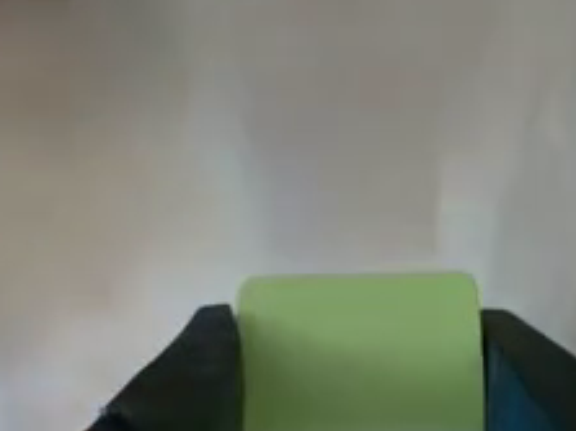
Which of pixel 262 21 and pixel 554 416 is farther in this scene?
pixel 262 21

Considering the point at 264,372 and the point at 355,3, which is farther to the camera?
the point at 355,3

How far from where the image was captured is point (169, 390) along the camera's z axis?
80mm

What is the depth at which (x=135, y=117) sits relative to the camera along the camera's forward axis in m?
0.14

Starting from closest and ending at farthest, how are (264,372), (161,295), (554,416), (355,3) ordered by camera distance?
1. (554,416)
2. (264,372)
3. (355,3)
4. (161,295)

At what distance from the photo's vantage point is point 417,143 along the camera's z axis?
135 mm

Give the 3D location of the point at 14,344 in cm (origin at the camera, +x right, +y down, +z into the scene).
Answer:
(-5.3, 2.5, 16.2)

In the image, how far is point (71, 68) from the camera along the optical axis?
13.5 cm

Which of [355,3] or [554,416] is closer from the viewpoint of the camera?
[554,416]

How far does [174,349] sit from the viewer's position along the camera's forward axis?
0.301 ft

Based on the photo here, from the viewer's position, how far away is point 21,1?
131mm

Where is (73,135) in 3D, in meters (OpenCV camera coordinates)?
(-0.036, -0.013, 0.140)

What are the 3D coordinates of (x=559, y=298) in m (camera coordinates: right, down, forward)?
(0.047, 0.014, 0.145)

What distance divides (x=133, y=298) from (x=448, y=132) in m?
0.06

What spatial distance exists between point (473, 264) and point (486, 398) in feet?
0.18

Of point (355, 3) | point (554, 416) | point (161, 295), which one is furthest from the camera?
point (161, 295)

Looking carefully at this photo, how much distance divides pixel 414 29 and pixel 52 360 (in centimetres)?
9.3

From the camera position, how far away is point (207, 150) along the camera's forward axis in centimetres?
13.9

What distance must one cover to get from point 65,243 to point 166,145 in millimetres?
28

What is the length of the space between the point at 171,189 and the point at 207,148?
0.01m

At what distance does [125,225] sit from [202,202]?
1.5 centimetres

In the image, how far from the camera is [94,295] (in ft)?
0.51

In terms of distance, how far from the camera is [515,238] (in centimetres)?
14.1
